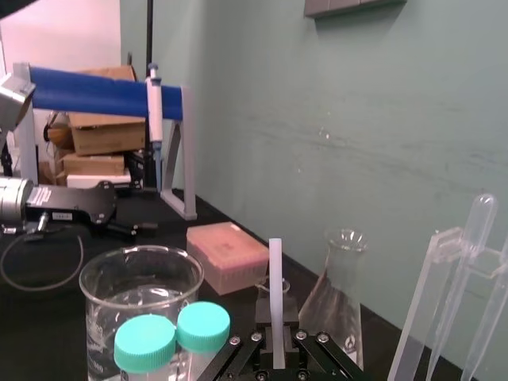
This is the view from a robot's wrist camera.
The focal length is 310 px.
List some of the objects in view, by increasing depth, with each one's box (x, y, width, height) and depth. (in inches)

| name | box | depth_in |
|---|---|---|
| plastic transfer pipette | [425, 194, 73, 187] | 7.9 |
| glass beaker | [79, 246, 125, 135] | 11.0 |
| glass beaker | [298, 229, 69, 139] | 11.4 |
| pink pipette tip box | [187, 222, 82, 73] | 16.9 |
| plastic transfer pipette | [145, 64, 18, 128] | 22.9 |
| brown cardboard box | [62, 153, 63, 22] | 64.9 |
| brown cardboard box | [69, 66, 76, 90] | 66.7 |

